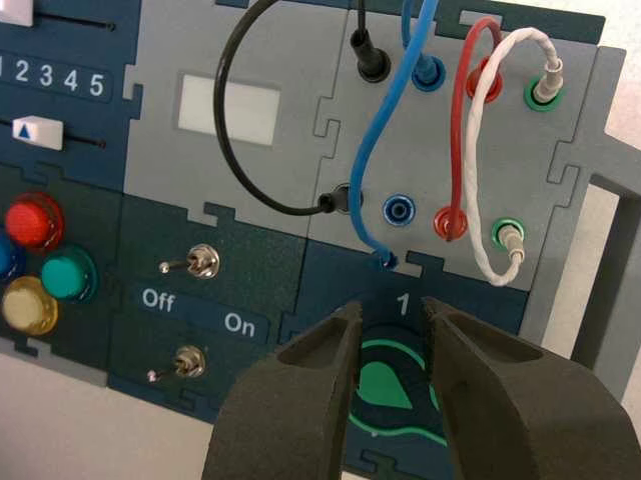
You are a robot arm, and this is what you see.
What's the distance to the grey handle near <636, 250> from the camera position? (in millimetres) 166 millimetres
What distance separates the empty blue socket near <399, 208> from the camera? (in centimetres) 18 centimetres
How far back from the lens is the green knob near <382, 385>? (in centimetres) 17 centimetres
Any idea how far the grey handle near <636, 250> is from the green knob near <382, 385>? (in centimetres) 11 centimetres
